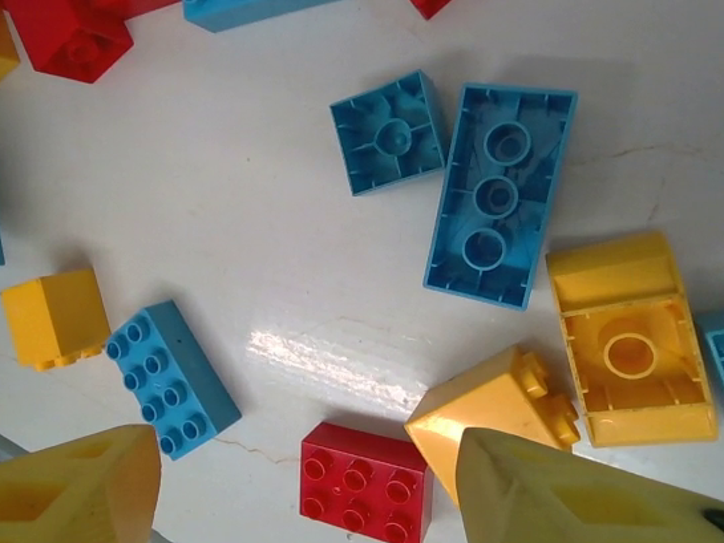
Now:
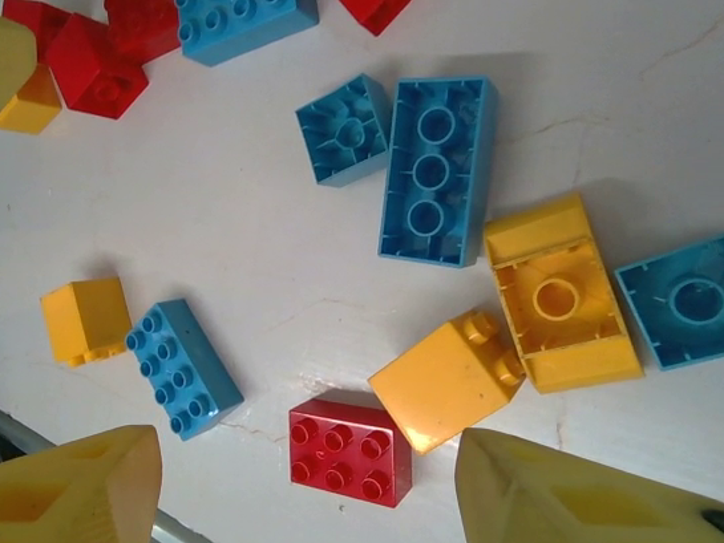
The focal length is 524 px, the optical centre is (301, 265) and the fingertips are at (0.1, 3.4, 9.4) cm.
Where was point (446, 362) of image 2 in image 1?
[501, 417]
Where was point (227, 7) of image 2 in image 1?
out of view
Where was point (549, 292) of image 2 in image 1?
[623, 347]
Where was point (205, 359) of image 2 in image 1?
[199, 371]
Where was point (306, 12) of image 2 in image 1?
out of view
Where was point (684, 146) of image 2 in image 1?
out of view
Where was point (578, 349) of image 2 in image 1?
[652, 413]
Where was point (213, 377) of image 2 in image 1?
[208, 393]
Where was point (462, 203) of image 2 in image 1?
[531, 237]
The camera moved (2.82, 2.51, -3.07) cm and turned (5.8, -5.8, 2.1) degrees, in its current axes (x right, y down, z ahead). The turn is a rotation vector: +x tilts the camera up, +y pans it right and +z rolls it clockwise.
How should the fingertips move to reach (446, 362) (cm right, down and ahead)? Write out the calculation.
In image 1: (501, 417)
Lens distortion: small
Corrected for the turn = (501, 417) rotated by (-5.8, 5.8, -2.1) degrees = (580, 476)
Parallax in x = 580 - 446 = 134 px
Pixels from centre = 580 - 301 = 279 px
Depth = (focal length · move right - pixels from centre · move ahead) / parallax = (524 · 2.82 - 279 · (-3.07)) / 134 = (1477.68 - (-856.53)) / 134 = 2334.21 / 134 = 17.4 cm
Right of the camera = (x - centre x) · depth / focal length = (446 - 301) · 17.4 / 524 = 4.8 cm
Down from the camera = (y - centre y) · depth / focal length = (362 - 265) · 17.4 / 524 = 3.2 cm
Offset = (right, down, depth) - fingertips = (4.8, 3.2, 17.4) - (0.1, 3.4, 9.4) = (4.7, -0.2, 8.0) cm
If I closed now, would that point be between the fingertips? no
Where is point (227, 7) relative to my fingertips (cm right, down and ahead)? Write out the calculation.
In image 1: out of view, so can't triangulate
Depth by eye ≈ 22.7 cm
Right of the camera = (x - centre x) · depth / focal length = (227 - 301) · 22.7 / 524 = -3.2 cm
Down from the camera = (y - centre y) · depth / focal length = (7 - 265) · 22.7 / 524 = -11.2 cm
Offset = (right, down, depth) - fingertips = (-3.2, -11.2, 22.7) - (0.1, 3.4, 9.4) = (-3.3, -14.6, 13.3) cm
If I closed now, would that point be between the fingertips? no
